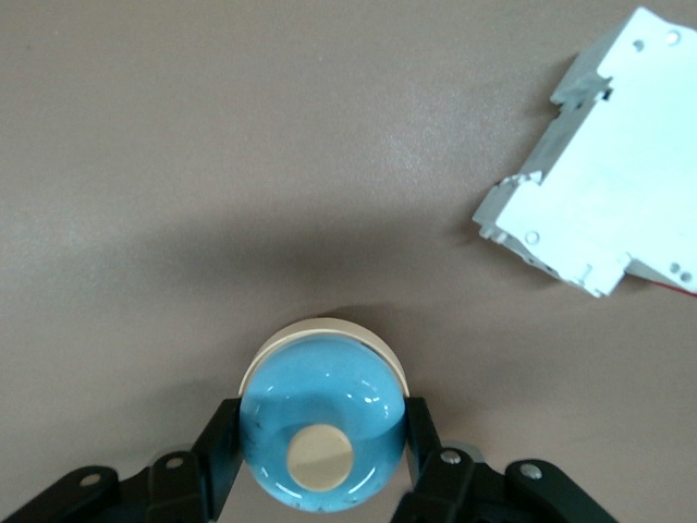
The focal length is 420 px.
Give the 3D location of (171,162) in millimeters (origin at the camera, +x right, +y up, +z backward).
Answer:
(-71, 40, -165)

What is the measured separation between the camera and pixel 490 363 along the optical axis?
170 mm

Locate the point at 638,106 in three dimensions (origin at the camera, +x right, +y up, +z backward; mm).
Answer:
(83, 45, -121)

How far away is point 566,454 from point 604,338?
5.2cm

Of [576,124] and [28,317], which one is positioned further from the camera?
[28,317]

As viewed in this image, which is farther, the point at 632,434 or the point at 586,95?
the point at 632,434

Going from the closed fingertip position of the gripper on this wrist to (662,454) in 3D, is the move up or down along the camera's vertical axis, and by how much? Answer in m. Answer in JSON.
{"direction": "down", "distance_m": 0.019}

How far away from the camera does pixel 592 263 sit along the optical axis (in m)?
0.128

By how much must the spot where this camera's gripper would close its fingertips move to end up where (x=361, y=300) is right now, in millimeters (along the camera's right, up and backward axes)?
(15, 45, -4)

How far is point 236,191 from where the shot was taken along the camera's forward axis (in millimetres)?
165

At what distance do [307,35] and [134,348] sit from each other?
144mm

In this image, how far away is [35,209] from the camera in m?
0.171

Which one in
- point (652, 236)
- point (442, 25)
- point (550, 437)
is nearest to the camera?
point (652, 236)

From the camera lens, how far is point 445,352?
0.170 m

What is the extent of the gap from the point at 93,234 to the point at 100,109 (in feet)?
0.164

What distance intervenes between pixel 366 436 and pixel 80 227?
14.1 centimetres

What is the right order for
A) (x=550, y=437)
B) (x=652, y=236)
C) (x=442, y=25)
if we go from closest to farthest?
(x=652, y=236), (x=442, y=25), (x=550, y=437)

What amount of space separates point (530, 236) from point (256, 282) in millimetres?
103

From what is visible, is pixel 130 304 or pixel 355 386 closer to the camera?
pixel 355 386

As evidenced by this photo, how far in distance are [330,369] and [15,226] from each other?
5.79 inches

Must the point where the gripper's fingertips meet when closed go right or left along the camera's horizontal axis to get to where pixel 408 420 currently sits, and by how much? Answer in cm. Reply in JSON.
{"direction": "right", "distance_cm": 3.0}

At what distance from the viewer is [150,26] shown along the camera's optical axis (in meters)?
0.158

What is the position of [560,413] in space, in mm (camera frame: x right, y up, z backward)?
(86, -61, -171)

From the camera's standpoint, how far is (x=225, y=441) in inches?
5.18

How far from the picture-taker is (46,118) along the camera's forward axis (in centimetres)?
16.6

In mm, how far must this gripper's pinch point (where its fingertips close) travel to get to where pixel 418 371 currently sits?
42

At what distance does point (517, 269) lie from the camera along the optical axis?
163 millimetres
